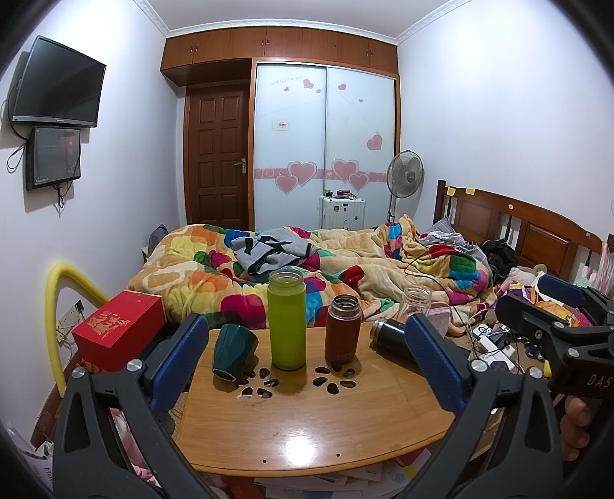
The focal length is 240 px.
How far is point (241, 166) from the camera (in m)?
2.70
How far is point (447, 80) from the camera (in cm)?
132.6
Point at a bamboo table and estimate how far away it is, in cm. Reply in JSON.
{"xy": [315, 429], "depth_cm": 26.9}
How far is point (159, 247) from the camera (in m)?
0.98
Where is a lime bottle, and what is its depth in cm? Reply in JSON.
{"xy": [287, 319], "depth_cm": 35.7}
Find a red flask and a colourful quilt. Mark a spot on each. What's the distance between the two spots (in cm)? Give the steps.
Red flask: at (343, 329), depth ≈ 37.9 cm
Colourful quilt: at (307, 261), depth ≈ 98.5 cm
Gap across the image ≈ 10.2 cm
Depth gap = 98.5 − 37.9 = 60.6 cm
Total distance = √(gap across the image² + depth gap²) = √(10.2² + 60.6²) = 61.5 cm
